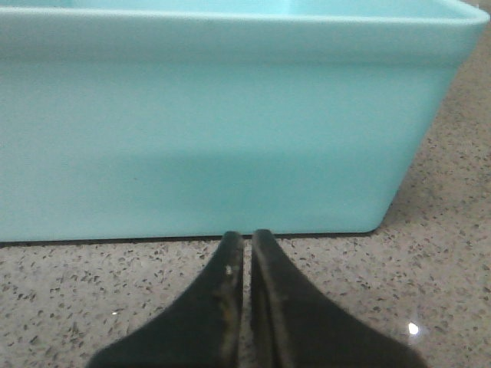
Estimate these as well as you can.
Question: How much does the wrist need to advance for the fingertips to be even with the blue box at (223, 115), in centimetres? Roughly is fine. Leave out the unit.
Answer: 3

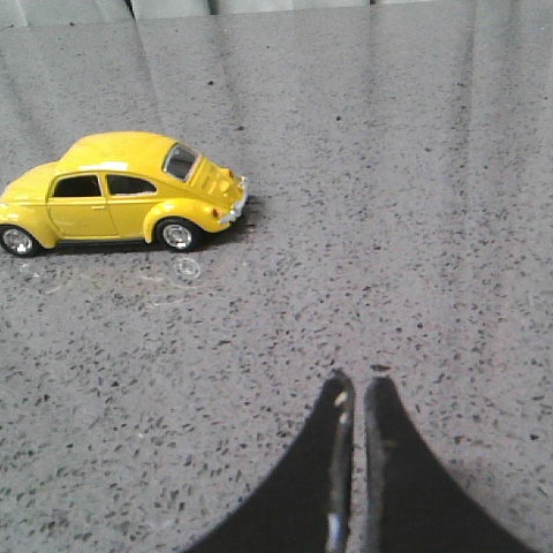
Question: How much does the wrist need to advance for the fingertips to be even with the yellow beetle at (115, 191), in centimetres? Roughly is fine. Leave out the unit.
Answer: 13

